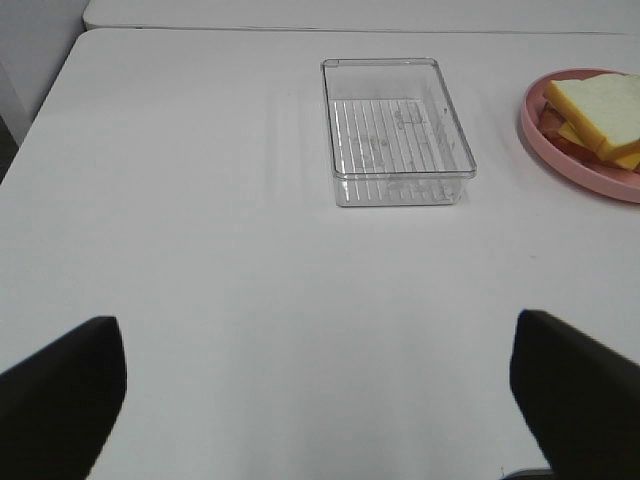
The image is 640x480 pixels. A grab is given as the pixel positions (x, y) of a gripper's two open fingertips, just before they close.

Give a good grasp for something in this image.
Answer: [[419, 129], [469, 132]]

